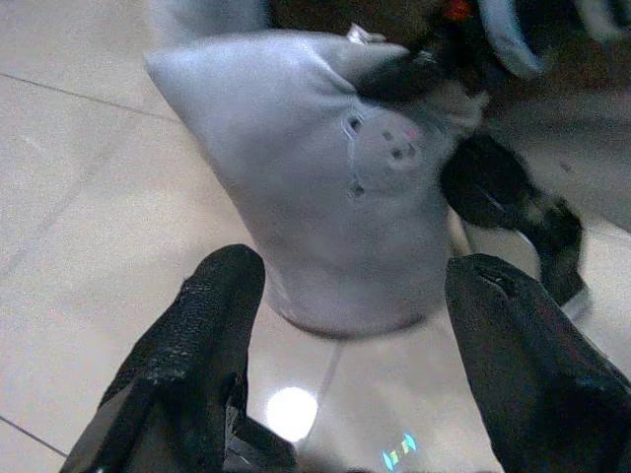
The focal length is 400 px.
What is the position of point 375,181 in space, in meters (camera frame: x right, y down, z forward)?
(0.046, -0.046, 0.340)

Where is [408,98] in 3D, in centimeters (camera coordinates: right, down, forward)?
(6.5, -10.2, 29.8)

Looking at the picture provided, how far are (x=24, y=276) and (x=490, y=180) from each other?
0.751m

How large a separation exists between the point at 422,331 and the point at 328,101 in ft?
1.332

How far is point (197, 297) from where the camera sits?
0.233 ft

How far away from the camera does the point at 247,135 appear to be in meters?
0.322

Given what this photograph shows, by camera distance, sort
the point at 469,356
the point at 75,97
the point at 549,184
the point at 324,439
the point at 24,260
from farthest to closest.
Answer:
the point at 75,97
the point at 24,260
the point at 324,439
the point at 549,184
the point at 469,356

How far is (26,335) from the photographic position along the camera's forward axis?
2.086ft

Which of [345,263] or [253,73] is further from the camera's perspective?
[345,263]

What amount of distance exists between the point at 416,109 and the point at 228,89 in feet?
0.486

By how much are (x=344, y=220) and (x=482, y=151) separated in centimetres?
13.2

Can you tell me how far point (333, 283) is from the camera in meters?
0.467

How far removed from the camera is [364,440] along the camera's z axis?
0.538m

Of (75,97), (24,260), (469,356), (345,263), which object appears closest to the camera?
(469,356)

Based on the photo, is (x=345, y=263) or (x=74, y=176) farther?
(x=74, y=176)

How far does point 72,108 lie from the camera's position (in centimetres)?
86.7

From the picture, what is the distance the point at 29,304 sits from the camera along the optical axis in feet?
2.166

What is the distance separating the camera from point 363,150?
324 millimetres

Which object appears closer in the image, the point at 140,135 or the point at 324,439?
the point at 324,439

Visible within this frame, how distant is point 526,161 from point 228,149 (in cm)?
23.5

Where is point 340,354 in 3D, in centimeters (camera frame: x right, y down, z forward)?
(2.9, 17.4, 58.9)

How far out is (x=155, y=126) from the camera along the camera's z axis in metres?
0.826

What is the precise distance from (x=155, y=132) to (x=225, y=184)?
54.5cm
